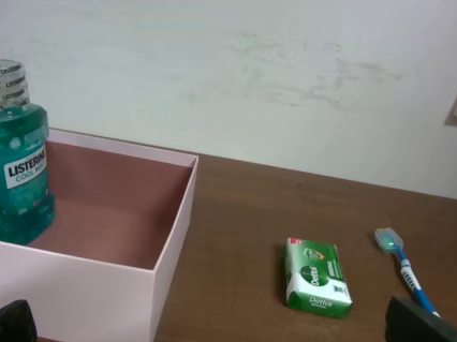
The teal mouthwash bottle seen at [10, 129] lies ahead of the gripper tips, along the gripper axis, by 21 centimeters.
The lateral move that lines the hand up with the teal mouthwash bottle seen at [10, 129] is 16 centimeters left.
